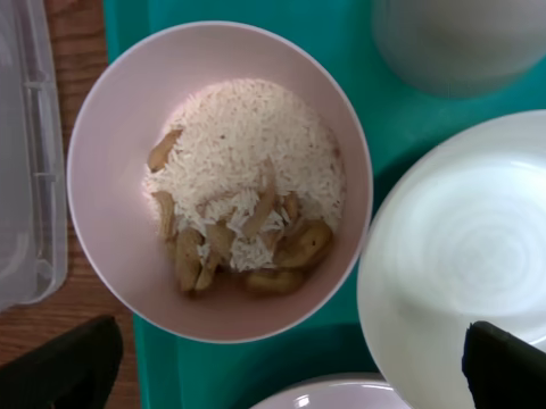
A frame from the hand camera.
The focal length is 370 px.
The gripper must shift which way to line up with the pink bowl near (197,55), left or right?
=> Left.
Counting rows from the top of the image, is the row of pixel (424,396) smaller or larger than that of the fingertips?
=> Larger.
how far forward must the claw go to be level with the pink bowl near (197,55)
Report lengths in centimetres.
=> 8.8cm.
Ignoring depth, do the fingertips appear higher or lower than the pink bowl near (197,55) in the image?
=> Lower.
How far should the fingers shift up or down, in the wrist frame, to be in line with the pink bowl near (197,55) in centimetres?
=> Up by 6.2cm.
